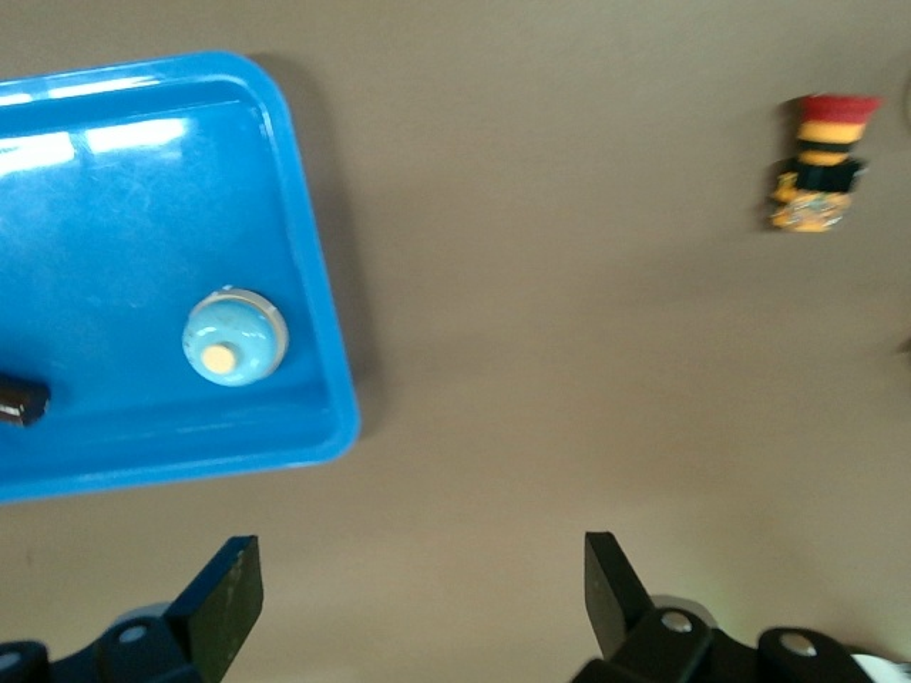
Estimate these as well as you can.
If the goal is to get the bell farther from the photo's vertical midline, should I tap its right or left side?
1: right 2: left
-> 1
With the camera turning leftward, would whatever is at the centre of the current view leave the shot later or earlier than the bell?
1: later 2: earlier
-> 2
